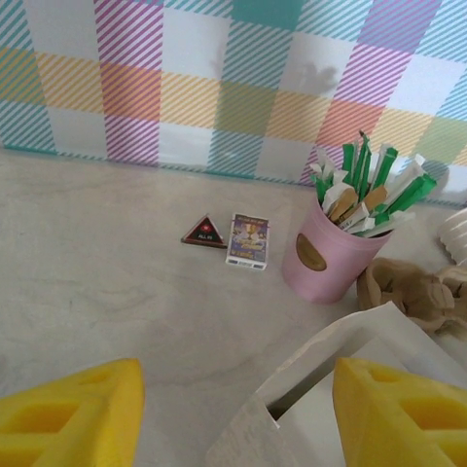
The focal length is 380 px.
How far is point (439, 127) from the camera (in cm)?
63.2
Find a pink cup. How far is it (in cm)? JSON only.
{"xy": [325, 258], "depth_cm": 47.5}
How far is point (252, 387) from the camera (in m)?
0.459
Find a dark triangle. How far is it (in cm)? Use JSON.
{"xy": [204, 233], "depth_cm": 58.2}
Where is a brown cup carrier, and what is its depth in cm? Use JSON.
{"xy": [461, 302], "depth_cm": 56.1}
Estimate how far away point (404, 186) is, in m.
0.451
